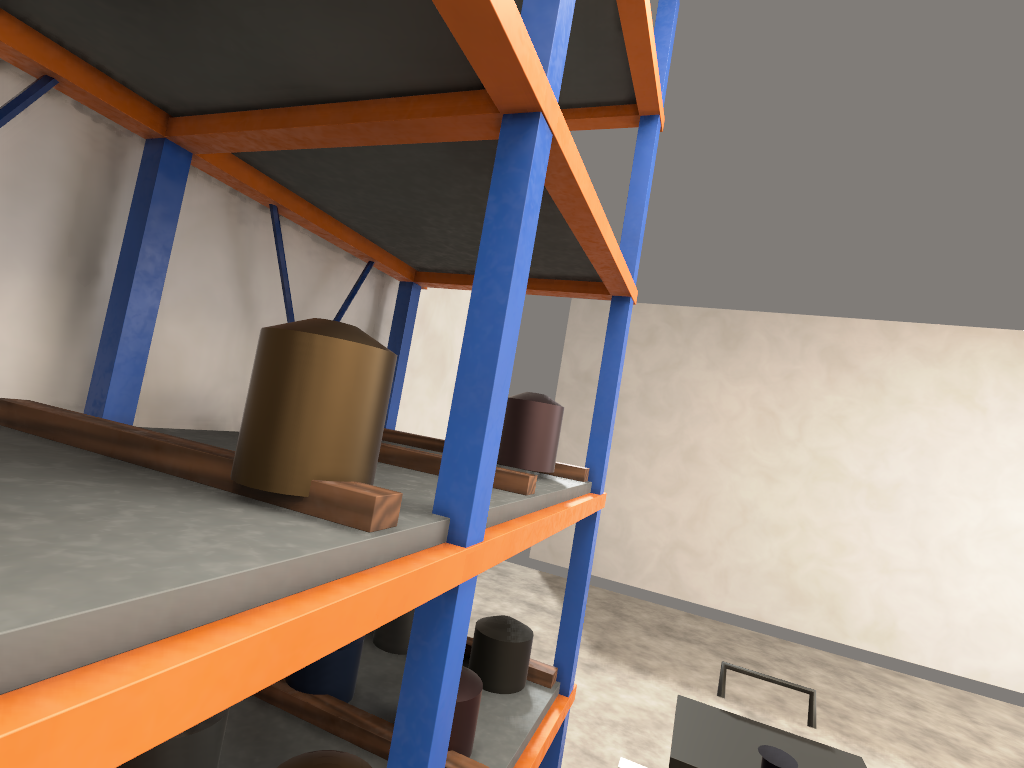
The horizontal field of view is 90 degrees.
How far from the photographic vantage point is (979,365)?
5.427 metres

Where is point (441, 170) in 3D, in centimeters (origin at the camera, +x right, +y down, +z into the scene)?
(-22.0, -66.8, 159.9)

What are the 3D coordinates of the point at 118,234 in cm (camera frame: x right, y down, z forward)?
(-125.5, -47.7, 163.0)

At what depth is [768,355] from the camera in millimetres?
6160

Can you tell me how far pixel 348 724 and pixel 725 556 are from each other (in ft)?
17.801

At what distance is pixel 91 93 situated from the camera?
4.424 feet

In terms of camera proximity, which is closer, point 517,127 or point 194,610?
point 194,610

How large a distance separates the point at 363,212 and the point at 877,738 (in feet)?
15.718

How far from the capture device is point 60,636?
0.419 meters

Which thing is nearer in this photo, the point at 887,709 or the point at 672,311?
the point at 887,709

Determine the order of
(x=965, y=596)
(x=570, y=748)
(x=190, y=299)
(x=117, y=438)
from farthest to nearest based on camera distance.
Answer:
(x=965, y=596) > (x=570, y=748) > (x=190, y=299) > (x=117, y=438)

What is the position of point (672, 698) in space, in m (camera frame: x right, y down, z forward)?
(1.162, 2.277, 3.702)

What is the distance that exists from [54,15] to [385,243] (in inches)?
53.94

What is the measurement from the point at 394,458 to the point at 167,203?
3.458 ft

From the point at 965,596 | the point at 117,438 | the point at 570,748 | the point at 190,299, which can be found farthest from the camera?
the point at 965,596

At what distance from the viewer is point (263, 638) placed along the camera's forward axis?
0.556 m

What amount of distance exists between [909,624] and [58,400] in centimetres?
716.7

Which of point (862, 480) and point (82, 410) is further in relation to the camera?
point (862, 480)

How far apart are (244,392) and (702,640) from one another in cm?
475.2

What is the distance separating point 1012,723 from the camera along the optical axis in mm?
4258

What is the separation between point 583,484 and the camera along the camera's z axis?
218.8cm

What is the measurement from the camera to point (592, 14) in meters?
2.022

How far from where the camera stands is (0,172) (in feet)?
4.439
